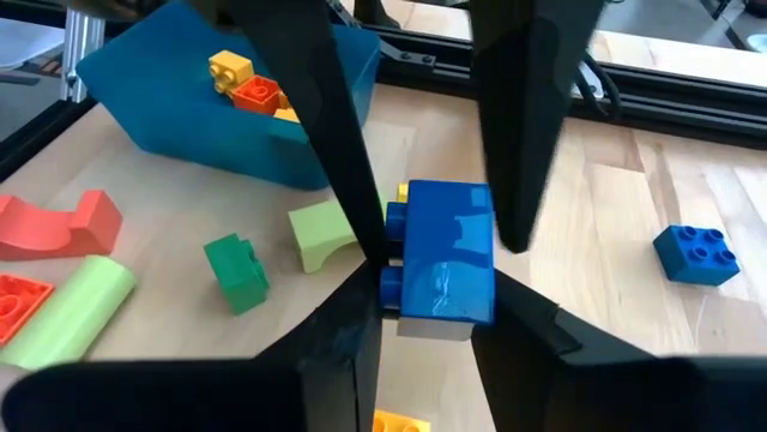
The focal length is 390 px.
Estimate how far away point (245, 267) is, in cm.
20.6
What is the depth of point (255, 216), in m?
0.267
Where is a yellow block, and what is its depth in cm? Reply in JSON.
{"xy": [230, 65], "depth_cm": 32.2}
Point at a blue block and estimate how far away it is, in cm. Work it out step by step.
Position in the image: (699, 262)
Endpoints: (693, 282), (699, 228)
Size in the image = √((699 - 693)² + (282 - 228)²) = 54 px
True size ≈ 3.5 cm
Distance from the camera = focal length × true size / size in the image = 390 × 3.5 / 54 = 25.3 cm
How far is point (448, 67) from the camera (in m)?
0.358
